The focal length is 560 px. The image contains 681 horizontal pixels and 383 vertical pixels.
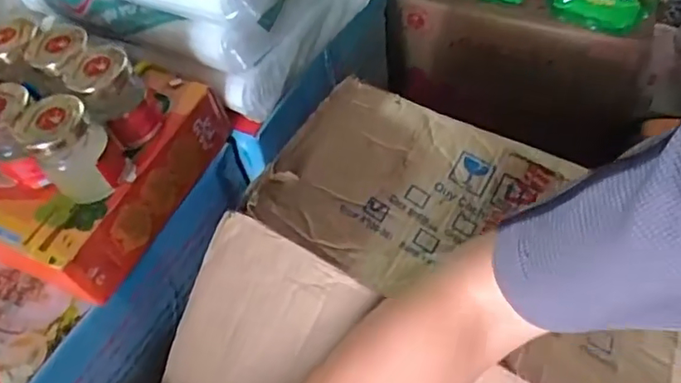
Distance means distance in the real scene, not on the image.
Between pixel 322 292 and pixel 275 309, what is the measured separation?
4.4 cm

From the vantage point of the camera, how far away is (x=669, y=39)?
0.800 metres

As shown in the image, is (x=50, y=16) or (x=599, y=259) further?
(x=50, y=16)

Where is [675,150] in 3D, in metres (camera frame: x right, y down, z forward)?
(0.149, -0.018, 0.244)

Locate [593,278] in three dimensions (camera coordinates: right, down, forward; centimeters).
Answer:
(12.4, 4.2, 27.5)

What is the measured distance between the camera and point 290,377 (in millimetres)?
452

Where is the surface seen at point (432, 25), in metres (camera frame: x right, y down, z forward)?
(0.128, -0.231, 0.759)

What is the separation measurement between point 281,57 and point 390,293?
0.251 m

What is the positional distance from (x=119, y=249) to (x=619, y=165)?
0.365m

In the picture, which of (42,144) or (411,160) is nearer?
(42,144)

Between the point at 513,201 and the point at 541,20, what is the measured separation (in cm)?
32.8

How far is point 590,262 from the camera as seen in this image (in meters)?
0.272

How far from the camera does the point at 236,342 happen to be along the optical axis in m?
0.470

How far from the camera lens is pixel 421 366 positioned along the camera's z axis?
0.333 metres

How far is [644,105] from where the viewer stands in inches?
32.03

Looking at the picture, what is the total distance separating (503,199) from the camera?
49.1 centimetres

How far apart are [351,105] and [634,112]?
20.56 inches

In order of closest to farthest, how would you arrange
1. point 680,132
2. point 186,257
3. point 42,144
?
point 680,132
point 42,144
point 186,257

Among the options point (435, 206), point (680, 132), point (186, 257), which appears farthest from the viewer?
point (186, 257)

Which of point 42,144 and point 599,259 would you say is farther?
point 42,144

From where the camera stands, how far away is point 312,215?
1.485 ft

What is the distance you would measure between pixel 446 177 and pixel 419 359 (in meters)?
0.200

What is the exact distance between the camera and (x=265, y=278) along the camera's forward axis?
1.488 ft
